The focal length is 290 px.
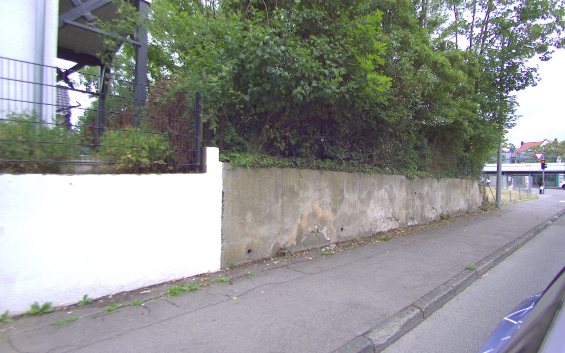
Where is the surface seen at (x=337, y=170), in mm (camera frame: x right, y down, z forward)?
(1255, -49, 6245)

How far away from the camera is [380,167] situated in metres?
7.48

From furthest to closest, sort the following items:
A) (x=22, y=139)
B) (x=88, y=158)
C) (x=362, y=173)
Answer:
(x=362, y=173)
(x=88, y=158)
(x=22, y=139)

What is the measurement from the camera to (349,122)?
6496 millimetres

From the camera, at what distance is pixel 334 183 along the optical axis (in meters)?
6.17

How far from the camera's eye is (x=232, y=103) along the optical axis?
5429mm

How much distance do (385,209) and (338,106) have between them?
3.22 m

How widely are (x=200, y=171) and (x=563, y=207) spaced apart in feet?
56.6

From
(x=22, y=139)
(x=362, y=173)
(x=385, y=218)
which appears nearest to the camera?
(x=22, y=139)

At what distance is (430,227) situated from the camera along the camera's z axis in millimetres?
8213

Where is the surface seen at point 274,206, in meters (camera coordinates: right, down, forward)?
(-0.08, 0.56, 5.08)

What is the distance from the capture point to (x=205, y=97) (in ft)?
13.8

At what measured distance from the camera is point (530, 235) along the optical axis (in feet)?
24.0

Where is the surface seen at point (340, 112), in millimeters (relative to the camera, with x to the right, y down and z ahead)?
(1242, -1178, 5861)

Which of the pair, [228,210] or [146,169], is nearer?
[146,169]

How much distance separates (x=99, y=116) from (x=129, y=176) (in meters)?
5.57

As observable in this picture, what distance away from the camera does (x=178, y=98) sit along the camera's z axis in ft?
14.2

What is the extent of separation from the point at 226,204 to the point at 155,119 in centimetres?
155

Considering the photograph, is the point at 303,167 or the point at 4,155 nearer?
the point at 4,155

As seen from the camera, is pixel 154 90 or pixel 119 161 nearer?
pixel 119 161

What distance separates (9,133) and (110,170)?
117 cm

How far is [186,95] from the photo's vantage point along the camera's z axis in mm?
4353

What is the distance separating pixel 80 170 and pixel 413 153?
8.25 m
